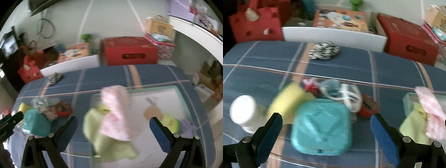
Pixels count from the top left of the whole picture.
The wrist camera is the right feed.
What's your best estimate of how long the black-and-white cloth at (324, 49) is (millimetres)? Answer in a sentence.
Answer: A ruler laid along the black-and-white cloth at (324, 49) would read about 89 millimetres.
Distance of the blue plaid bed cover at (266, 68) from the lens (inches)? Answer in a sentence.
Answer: The distance from the camera to the blue plaid bed cover at (266, 68) is 13.1 inches.
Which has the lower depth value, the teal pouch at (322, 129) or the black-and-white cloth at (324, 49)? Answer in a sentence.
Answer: Between the teal pouch at (322, 129) and the black-and-white cloth at (324, 49), the one that comes first in depth is the teal pouch.
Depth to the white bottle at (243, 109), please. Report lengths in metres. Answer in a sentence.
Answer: The camera is separated from the white bottle at (243, 109) by 0.154 metres.
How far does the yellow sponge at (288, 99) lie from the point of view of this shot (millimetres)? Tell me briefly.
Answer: The depth of the yellow sponge at (288, 99) is 166 millimetres.
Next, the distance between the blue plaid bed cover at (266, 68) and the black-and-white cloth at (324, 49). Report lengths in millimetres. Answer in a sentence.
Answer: The actual distance between the blue plaid bed cover at (266, 68) and the black-and-white cloth at (324, 49) is close to 180 millimetres.
